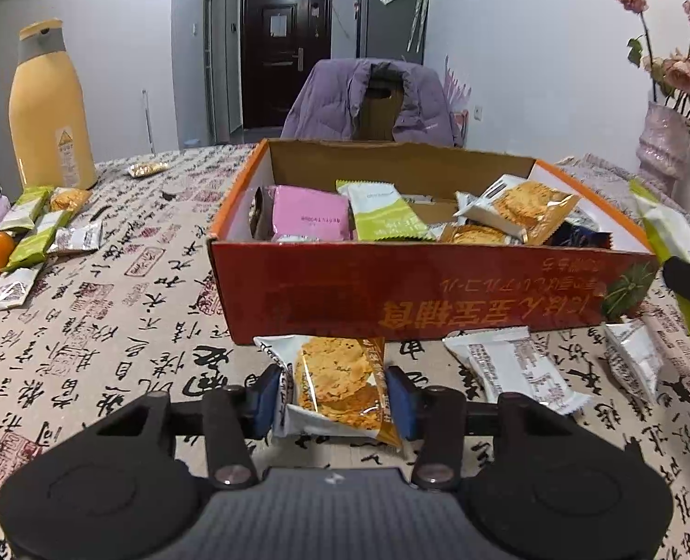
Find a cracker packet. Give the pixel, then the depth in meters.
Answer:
(338,382), 0.154 meters

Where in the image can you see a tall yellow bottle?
[48,109]

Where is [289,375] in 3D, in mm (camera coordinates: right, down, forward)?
(-26, 45, 161)

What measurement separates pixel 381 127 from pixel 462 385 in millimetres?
1087

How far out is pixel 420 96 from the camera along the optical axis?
1031 millimetres

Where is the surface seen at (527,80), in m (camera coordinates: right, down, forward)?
(0.783, -0.857, 1.153)

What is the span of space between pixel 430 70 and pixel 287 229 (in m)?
1.091

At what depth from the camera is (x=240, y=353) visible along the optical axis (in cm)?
19.2

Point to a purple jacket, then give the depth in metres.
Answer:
(330, 99), 1.033 metres

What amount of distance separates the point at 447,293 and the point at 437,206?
0.220 meters

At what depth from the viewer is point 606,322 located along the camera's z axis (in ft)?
0.717

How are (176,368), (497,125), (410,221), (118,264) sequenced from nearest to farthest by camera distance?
(176,368) → (410,221) → (118,264) → (497,125)

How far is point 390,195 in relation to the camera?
0.286 metres

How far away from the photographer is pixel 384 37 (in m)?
2.376

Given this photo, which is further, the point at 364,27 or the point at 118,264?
the point at 364,27

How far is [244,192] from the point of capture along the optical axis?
8.91 inches

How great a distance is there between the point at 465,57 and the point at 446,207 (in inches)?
77.43

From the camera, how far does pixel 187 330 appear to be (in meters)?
0.204

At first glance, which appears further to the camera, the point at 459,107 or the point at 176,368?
the point at 459,107

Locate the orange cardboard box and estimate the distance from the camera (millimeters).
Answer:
(431, 295), 183 millimeters

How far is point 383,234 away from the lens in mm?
225
